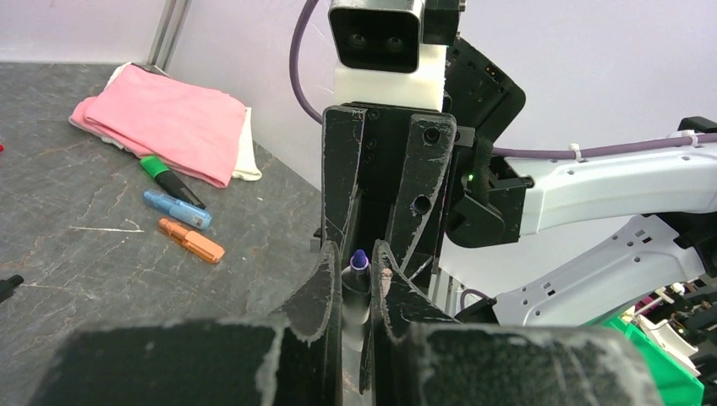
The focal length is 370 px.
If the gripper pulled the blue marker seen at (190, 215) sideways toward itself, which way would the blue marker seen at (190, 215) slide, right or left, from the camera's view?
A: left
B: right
B
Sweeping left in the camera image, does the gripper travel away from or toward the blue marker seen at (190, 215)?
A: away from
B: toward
B
